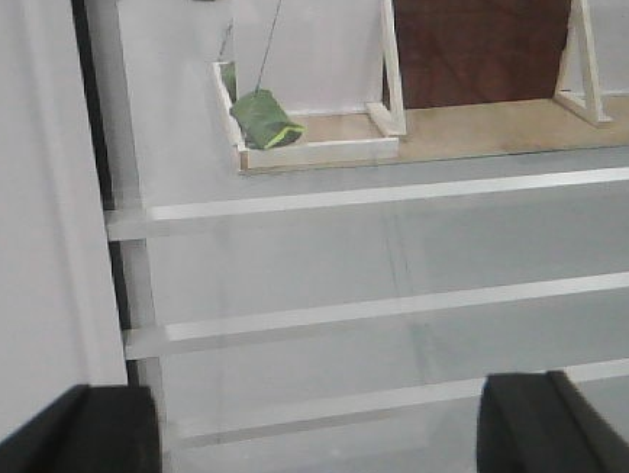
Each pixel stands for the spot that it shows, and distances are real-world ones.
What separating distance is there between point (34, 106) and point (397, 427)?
0.271 meters

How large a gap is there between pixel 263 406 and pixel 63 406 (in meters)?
0.288

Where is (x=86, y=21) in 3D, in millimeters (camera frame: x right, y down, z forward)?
(-93, -87, 292)

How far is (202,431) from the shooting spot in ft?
1.247

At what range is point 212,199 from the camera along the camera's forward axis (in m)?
0.361

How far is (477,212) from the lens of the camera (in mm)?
357

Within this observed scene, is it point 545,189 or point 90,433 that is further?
point 545,189

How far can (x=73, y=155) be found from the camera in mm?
303

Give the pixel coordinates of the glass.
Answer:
(448, 243)

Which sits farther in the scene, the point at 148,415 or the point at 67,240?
the point at 67,240

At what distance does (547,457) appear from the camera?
8.9cm

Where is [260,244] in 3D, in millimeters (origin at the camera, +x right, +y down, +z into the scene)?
(-28, 4, 371)

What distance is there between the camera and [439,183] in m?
0.356

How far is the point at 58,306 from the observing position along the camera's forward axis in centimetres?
32.7

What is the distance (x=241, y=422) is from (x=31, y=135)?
181mm

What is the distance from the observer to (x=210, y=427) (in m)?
0.379

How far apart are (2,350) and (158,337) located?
70mm

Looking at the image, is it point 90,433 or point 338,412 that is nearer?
point 90,433
